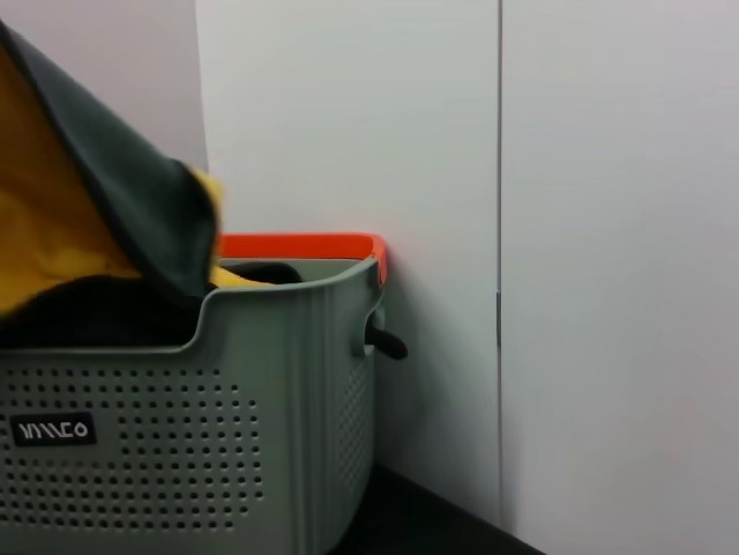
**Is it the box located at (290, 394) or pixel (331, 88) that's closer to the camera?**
The box located at (290, 394)

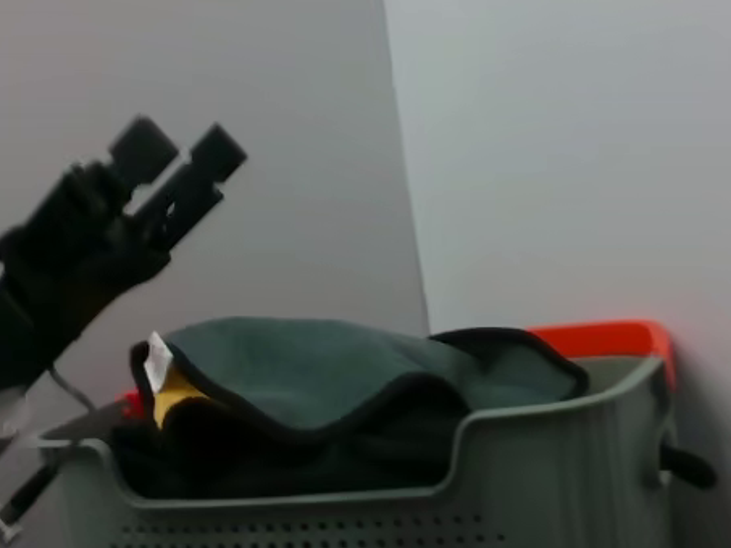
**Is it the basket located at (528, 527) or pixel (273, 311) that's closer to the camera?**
The basket located at (528, 527)

